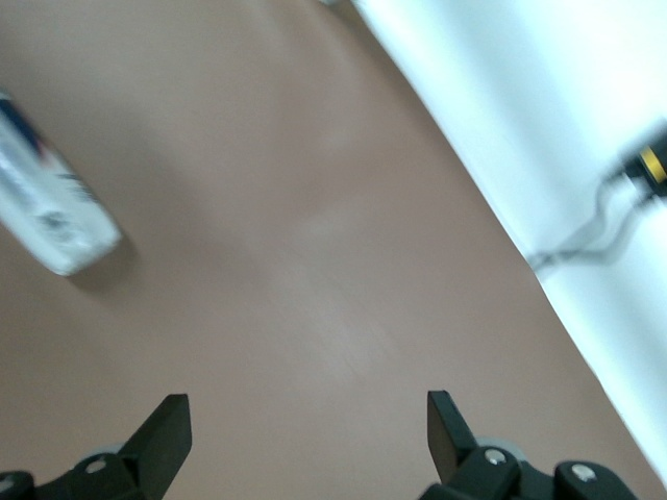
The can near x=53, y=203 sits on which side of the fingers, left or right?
left
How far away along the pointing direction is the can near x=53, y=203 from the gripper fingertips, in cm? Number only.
24.5
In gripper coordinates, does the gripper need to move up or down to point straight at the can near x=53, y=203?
up
